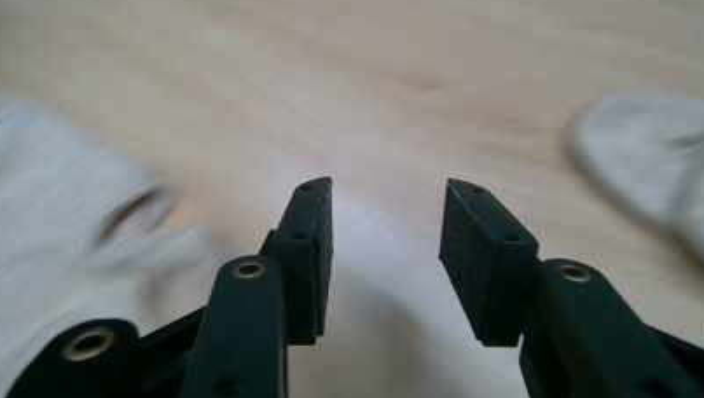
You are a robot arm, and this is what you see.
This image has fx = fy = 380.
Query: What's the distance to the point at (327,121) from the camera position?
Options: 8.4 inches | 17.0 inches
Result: 8.4 inches
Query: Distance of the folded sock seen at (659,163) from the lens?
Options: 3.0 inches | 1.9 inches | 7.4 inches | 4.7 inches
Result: 7.4 inches
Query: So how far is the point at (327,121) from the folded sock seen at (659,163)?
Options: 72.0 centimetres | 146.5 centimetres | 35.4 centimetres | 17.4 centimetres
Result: 17.4 centimetres
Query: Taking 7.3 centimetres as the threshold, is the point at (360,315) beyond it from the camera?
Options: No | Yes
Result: Yes
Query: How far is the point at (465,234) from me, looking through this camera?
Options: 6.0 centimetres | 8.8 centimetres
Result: 8.8 centimetres
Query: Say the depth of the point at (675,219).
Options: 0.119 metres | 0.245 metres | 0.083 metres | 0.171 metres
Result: 0.171 metres
